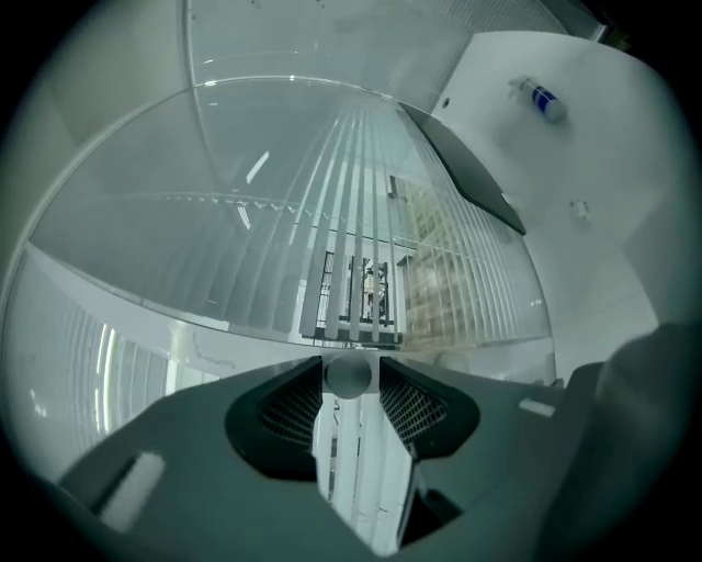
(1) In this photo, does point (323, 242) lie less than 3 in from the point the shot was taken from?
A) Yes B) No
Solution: B) No
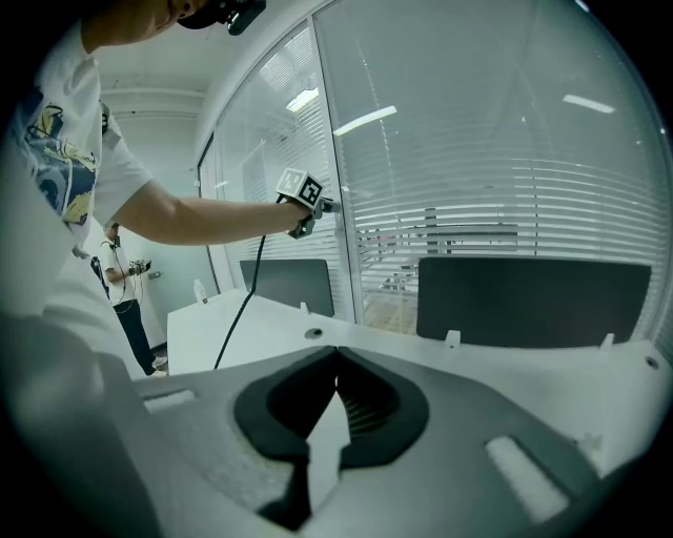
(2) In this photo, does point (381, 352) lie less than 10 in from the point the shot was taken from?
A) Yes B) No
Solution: B) No
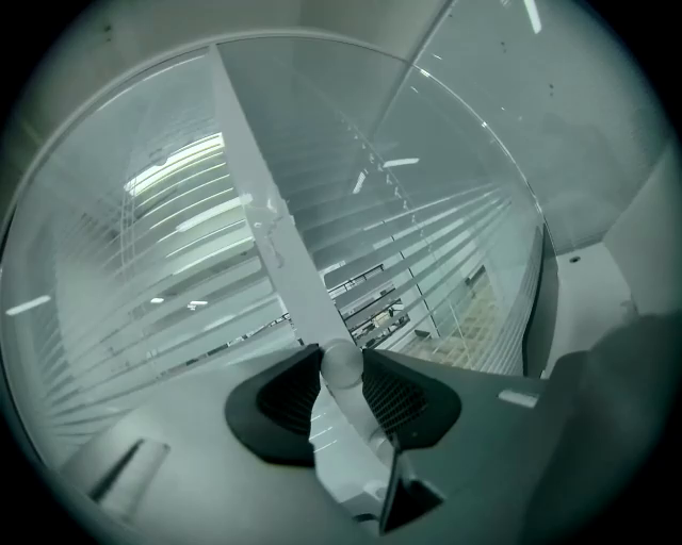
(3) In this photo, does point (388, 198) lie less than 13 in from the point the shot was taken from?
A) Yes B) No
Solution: A) Yes
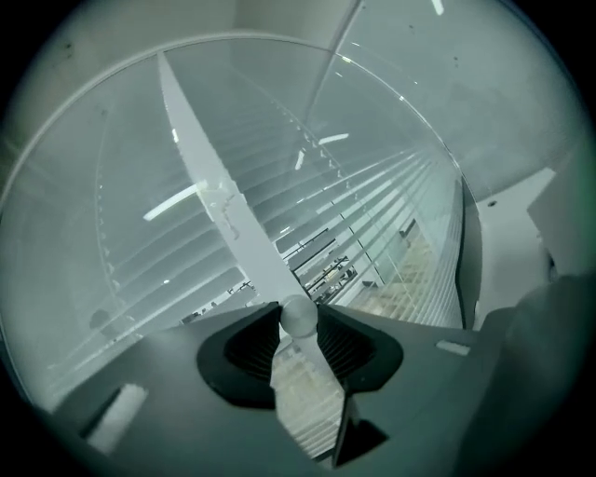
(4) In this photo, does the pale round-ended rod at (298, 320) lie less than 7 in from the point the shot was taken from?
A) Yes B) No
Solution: A) Yes
